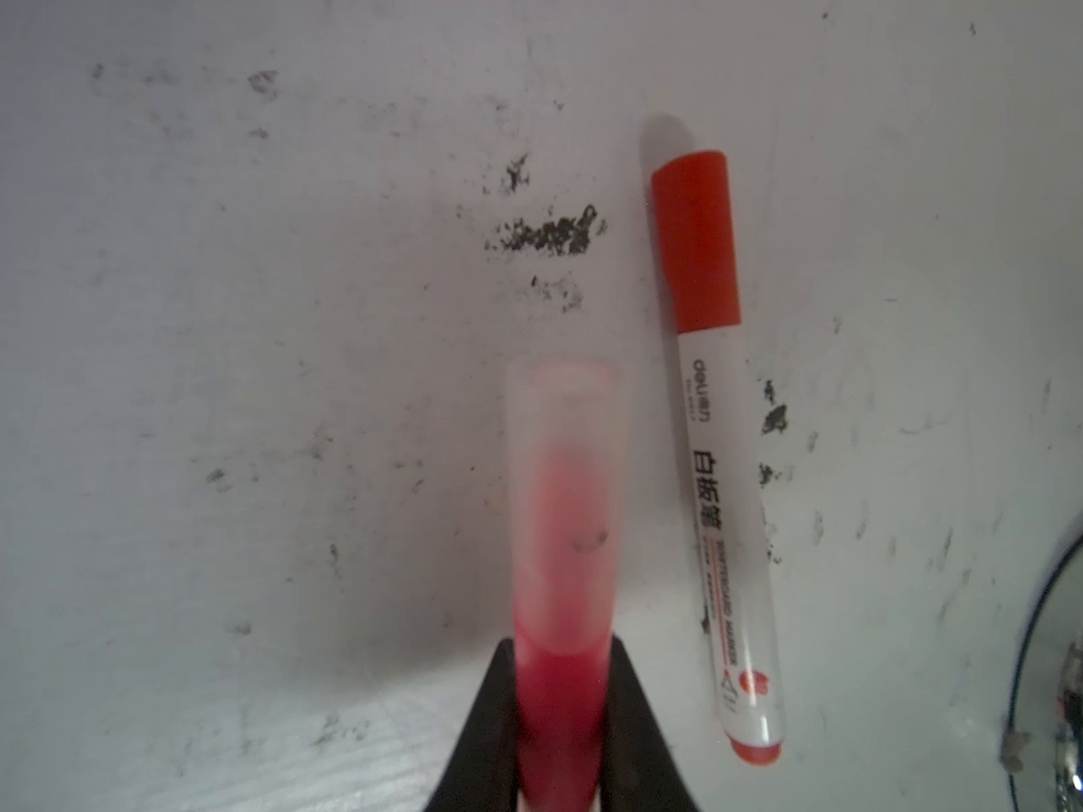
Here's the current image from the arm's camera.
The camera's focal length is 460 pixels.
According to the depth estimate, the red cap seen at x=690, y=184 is 10.6cm from the camera.
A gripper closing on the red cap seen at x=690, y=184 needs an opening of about 1.7cm.
